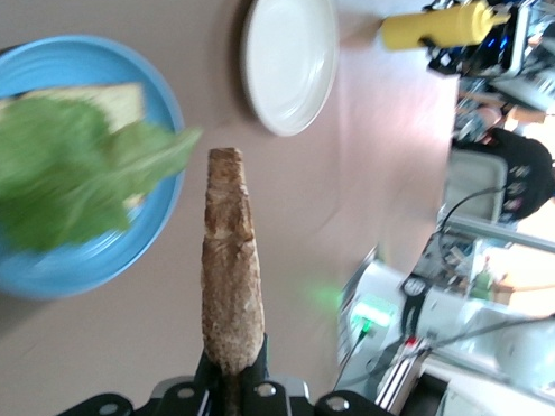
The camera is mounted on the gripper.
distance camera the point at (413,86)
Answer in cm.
Looks like 104.6cm.
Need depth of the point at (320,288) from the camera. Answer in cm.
It's 84.9cm away.
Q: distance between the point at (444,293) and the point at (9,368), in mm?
It's about 846mm.
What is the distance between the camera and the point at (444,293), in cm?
It's about 96.0cm away.
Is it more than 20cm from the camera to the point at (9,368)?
Yes
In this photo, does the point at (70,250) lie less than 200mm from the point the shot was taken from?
No
